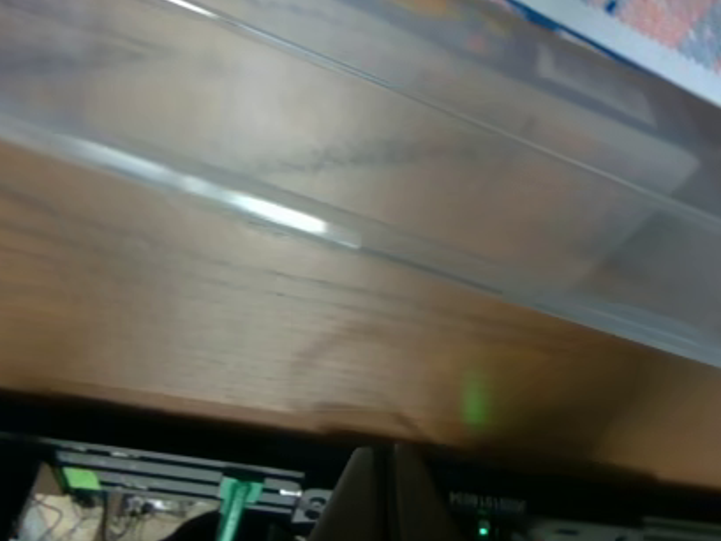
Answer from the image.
less depth (the point at (73, 399) vs the point at (395, 249)) = the point at (395, 249)
real distance the point at (476, 434) to the point at (538, 145) = 18 cm
line length the point at (395, 249) to the point at (575, 122) = 7 cm
the point at (552, 27) depth = 14 cm
the point at (513, 159) camera distance = 18 cm
